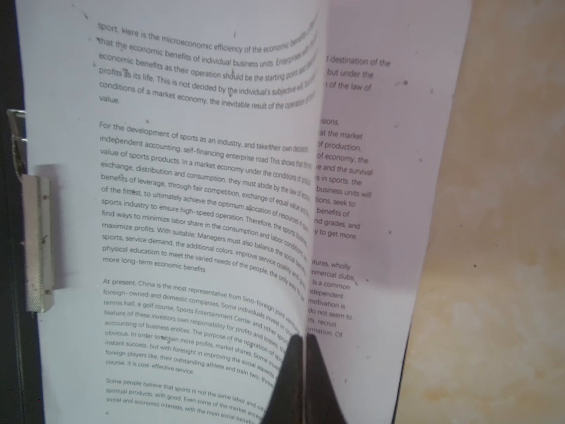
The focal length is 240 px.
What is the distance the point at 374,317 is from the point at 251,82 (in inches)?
5.56

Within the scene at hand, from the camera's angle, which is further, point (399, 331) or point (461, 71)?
point (399, 331)

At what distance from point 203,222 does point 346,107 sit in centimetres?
9.8

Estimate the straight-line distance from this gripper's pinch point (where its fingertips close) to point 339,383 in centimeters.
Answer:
7.8

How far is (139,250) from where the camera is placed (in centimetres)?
14.6

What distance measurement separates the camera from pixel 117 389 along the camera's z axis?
0.16 metres

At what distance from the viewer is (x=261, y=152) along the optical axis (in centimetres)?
12.9

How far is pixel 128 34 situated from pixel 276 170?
100mm

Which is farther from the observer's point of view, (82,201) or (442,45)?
(82,201)

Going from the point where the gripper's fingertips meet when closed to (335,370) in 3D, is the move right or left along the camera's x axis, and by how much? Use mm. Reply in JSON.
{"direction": "right", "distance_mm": 27}

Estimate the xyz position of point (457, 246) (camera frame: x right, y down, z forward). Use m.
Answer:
(0.099, 0.018, 0.126)

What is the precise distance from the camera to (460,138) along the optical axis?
0.390ft

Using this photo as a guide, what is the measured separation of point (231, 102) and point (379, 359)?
0.536 feet

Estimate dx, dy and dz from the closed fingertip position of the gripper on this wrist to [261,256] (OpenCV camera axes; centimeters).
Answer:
(-1.8, -2.7, 4.4)

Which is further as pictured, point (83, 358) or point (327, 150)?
point (83, 358)

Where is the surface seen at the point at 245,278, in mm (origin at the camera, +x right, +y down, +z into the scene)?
(-21, 36, 141)

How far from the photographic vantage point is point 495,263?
0.409 ft

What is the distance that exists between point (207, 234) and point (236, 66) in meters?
0.09

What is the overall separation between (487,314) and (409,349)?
0.05m

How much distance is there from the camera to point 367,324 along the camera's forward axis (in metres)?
0.14

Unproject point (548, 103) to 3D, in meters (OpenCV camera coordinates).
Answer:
(0.137, -0.053, 0.111)

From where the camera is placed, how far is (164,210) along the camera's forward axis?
0.14 m

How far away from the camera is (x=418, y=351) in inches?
5.41

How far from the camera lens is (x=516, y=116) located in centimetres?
11.4

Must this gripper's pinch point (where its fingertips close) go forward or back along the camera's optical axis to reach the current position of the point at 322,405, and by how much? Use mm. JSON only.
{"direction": "back", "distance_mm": 34}
